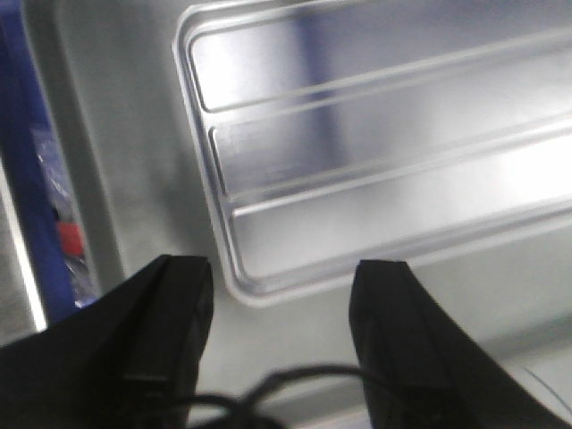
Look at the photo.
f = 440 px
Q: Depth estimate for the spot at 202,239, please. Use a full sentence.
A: The spot at 202,239 is at a depth of 19 centimetres.
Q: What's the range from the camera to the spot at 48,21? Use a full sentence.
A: The spot at 48,21 sits 18 centimetres from the camera.
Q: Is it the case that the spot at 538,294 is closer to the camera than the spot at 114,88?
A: no
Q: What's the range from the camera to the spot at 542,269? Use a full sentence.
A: Along the camera's viewing axis, the spot at 542,269 is 21 centimetres out.
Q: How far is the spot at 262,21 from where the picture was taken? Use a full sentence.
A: From the lens, the spot at 262,21 is about 19 centimetres away.
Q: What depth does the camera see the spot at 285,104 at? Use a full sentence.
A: The photo places the spot at 285,104 at a depth of 19 centimetres.
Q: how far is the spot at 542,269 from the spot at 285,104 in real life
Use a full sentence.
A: Measured point to point, the spot at 285,104 and the spot at 542,269 are 15 centimetres apart.
